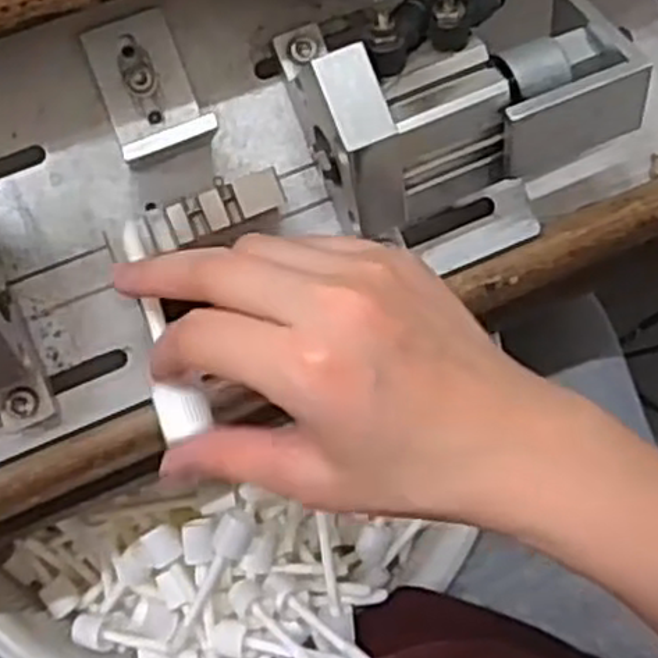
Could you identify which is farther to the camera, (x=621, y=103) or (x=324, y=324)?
(x=621, y=103)

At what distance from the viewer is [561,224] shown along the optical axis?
0.431 m

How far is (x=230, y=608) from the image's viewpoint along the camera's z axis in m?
0.533

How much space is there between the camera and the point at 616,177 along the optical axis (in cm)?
44.2

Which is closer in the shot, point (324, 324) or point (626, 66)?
point (324, 324)

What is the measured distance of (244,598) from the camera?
52.4 cm

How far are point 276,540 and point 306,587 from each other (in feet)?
0.100

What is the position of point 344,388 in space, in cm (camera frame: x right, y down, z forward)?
(0.4, 1.6, 27.2)

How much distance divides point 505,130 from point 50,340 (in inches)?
7.92

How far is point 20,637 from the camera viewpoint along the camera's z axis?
1.822 feet

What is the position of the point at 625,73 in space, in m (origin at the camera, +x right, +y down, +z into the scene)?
(0.111, -0.096, 0.342)

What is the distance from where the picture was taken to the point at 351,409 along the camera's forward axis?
0.905 feet

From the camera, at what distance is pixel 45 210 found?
377 millimetres

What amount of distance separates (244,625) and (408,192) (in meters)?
0.272

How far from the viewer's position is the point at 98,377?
15.46 inches

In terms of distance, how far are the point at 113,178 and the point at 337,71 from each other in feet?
0.371

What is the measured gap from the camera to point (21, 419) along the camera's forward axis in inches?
14.58

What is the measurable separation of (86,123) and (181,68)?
4.5 centimetres

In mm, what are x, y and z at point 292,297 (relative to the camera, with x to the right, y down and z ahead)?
(-11, -11, 282)

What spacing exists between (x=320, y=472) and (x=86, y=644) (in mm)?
327
